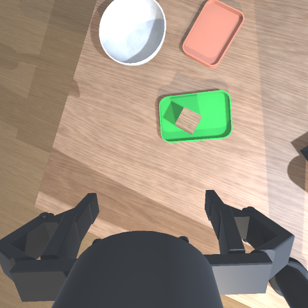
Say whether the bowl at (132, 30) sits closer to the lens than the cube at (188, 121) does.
No.
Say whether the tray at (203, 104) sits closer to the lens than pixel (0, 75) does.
Yes.
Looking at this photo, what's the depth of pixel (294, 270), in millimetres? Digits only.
378
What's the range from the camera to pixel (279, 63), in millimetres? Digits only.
394
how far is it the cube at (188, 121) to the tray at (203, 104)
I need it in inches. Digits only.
2.9
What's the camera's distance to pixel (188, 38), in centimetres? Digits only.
43.4
